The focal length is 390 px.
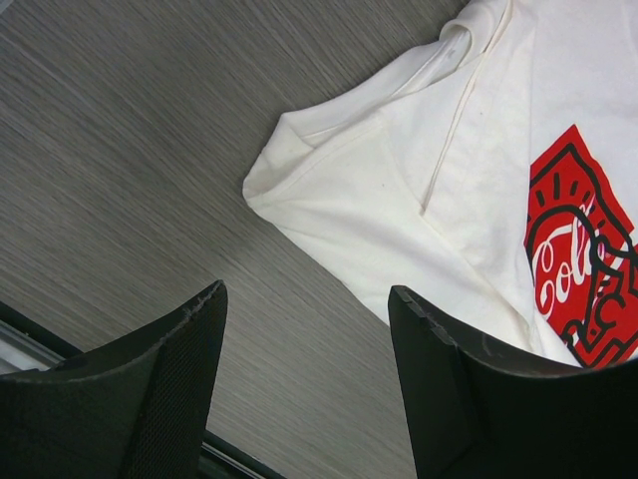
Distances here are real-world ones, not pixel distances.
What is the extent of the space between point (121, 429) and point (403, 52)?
12.10 inches

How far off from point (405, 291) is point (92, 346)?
0.812 feet

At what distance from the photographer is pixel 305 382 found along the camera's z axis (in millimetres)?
327

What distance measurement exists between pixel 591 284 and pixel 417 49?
290 mm

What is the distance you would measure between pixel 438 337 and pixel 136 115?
0.25 metres

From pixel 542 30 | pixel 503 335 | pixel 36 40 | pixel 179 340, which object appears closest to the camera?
pixel 179 340

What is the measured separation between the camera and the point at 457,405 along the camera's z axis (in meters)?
0.08

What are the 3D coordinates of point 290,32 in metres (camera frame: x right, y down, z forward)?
(-0.021, -0.147, 0.273)

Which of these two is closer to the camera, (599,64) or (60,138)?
(60,138)

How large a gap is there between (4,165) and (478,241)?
35.5 cm

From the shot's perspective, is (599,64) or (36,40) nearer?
(36,40)

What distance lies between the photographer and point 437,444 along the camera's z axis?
0.09m

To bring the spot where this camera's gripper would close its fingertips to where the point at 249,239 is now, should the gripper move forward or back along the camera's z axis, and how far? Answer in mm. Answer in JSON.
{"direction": "forward", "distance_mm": 143}

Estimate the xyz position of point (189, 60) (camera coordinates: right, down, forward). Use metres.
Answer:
(-0.087, -0.121, 0.260)

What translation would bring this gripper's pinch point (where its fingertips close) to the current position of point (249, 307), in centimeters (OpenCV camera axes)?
(-5.1, 3.3, 15.3)

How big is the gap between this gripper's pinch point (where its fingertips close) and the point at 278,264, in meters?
0.15

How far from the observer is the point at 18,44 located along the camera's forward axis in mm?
234

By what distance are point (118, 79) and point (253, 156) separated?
9.9cm

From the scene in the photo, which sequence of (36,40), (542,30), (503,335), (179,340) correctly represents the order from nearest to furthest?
(179,340)
(36,40)
(542,30)
(503,335)

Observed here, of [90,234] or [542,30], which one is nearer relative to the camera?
[90,234]

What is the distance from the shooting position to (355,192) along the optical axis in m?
0.31

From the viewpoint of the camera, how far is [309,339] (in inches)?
12.61

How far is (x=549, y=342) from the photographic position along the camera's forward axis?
0.38m

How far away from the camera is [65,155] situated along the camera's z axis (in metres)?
0.25

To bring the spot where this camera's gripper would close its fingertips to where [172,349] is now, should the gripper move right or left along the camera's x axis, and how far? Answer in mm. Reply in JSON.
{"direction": "left", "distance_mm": 31}

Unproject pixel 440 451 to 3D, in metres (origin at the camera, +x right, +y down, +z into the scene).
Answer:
(0.028, 0.049, 0.091)

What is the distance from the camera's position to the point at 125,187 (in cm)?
26.3
